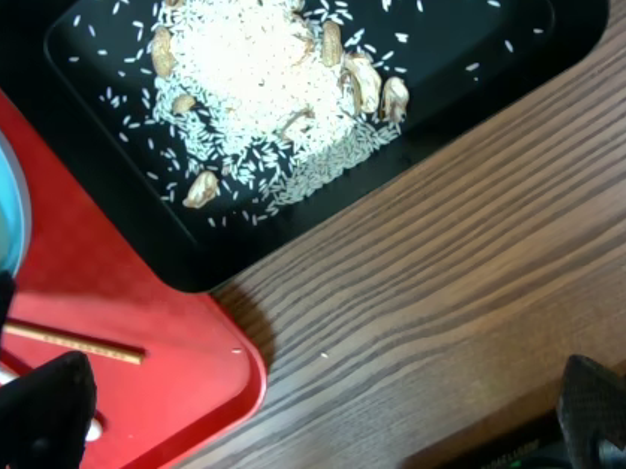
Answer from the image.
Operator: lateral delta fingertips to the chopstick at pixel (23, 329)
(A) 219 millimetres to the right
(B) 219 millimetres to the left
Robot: B
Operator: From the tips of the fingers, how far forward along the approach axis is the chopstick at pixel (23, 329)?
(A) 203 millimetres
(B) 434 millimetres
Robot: A
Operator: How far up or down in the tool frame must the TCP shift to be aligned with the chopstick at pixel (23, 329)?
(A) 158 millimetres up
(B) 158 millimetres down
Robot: B
